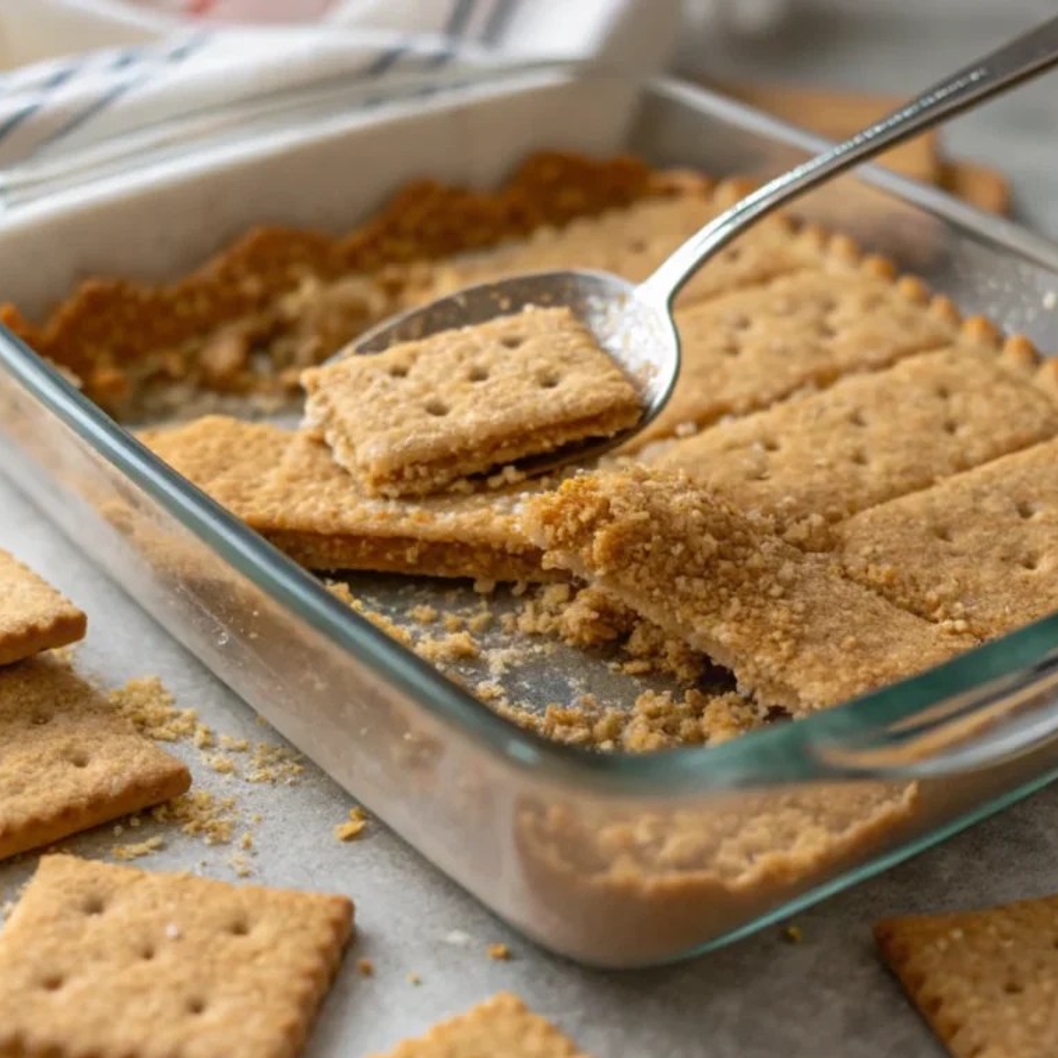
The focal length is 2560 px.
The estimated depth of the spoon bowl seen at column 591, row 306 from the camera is 0.49 m.
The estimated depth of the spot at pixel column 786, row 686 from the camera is 0.41 m.
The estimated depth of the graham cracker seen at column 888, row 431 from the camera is 0.47 m.
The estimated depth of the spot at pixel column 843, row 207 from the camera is 0.53 m.
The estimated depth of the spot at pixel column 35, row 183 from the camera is 0.51 m.
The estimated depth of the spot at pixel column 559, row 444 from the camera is 0.45 m.
